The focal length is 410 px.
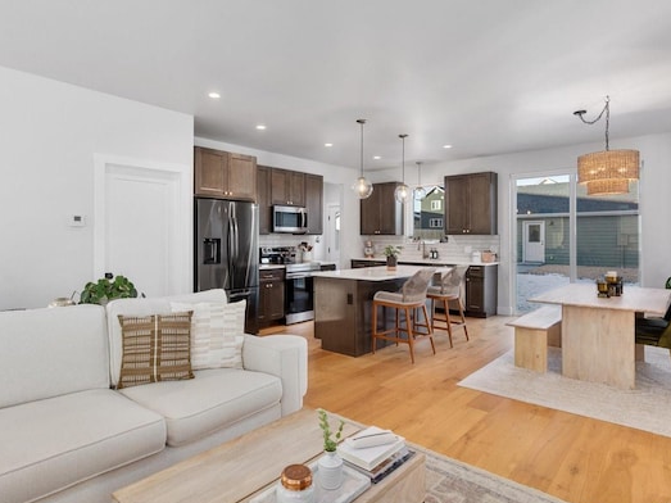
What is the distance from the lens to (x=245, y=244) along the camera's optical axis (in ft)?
17.2

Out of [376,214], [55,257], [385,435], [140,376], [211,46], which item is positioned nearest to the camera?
[385,435]

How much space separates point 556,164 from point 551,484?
5325 mm

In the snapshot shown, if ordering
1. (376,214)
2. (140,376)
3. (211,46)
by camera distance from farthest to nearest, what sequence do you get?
(376,214) → (211,46) → (140,376)

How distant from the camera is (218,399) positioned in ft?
6.94

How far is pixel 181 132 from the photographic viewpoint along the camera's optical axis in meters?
4.44

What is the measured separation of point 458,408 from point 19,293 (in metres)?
3.70

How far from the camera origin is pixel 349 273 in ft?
15.8

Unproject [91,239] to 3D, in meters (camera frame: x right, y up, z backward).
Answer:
(-2.31, 0.11, -3.76)

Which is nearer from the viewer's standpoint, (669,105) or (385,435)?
(385,435)

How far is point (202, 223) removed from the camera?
4.74 m

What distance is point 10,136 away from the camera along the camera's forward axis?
3.26m

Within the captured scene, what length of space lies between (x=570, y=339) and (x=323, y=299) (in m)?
2.51

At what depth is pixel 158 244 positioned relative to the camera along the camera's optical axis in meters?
4.37

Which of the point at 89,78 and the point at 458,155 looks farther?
the point at 458,155

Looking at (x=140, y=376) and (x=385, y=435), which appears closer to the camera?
(x=385, y=435)

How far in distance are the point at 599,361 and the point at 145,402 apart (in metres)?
3.67

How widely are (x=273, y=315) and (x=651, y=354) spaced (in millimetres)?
4589

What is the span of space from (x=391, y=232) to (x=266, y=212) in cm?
267

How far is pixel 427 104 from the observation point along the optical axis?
166 inches

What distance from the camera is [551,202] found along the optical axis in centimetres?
651

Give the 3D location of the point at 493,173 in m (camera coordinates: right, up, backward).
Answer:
(2.60, 1.28, -6.77)

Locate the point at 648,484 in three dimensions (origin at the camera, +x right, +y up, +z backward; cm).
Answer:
(165, -123, -218)
